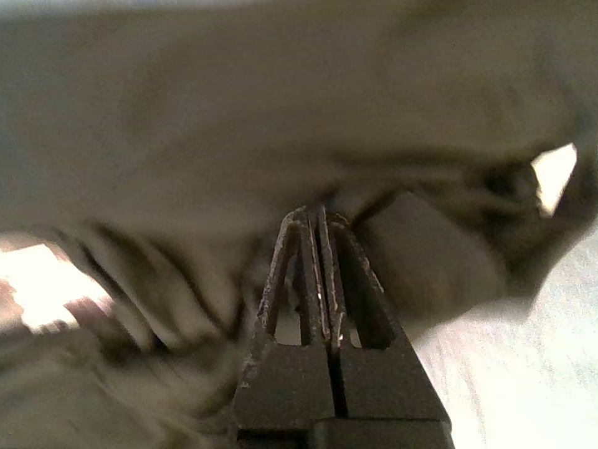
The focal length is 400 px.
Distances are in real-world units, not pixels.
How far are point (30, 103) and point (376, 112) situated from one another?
0.12 metres

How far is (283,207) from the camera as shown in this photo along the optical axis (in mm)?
152

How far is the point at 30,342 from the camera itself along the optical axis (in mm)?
159

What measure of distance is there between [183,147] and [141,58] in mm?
33

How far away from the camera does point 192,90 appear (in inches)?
5.46

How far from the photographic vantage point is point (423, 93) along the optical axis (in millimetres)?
149

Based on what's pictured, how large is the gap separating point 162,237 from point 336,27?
99mm

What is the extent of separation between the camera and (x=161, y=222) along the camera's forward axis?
150 millimetres

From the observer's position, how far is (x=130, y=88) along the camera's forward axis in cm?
13.8

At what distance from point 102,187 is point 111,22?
5.7 centimetres

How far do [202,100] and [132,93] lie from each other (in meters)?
0.03

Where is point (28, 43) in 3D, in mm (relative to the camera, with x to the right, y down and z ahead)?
(-94, -62, 134)

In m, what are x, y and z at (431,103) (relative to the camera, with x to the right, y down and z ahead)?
(0.049, -0.044, 0.150)

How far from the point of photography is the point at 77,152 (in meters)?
0.14

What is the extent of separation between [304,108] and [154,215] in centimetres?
6.8

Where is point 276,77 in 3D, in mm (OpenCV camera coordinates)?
(-8, -51, 139)

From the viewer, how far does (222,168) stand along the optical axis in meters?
0.15

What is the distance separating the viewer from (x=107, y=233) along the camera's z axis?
0.497 ft
